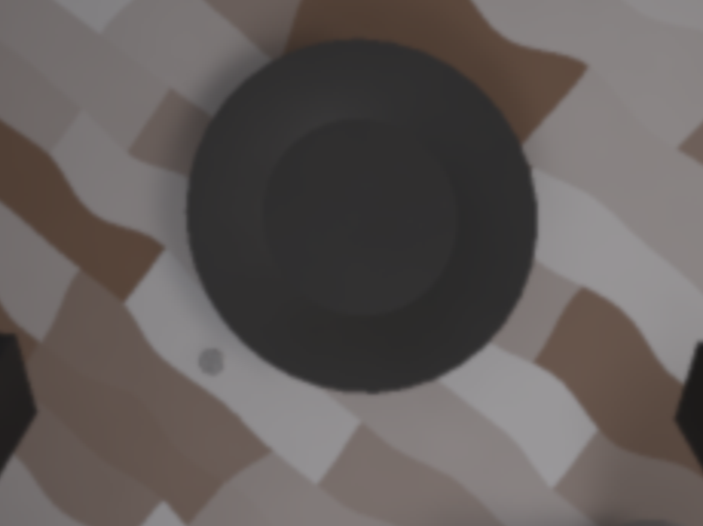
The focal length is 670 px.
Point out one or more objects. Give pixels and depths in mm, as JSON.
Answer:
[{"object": "plate", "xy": [362, 215], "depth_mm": 414}, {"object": "coin", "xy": [212, 362], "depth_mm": 458}]

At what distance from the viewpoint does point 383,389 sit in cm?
42.2

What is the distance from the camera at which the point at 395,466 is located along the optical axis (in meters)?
0.450

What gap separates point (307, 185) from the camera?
0.417m

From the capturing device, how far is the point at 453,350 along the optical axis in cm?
40.9

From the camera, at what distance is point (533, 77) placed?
0.381 meters

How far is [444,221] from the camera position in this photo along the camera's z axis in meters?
0.405

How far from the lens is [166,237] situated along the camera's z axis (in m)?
0.448
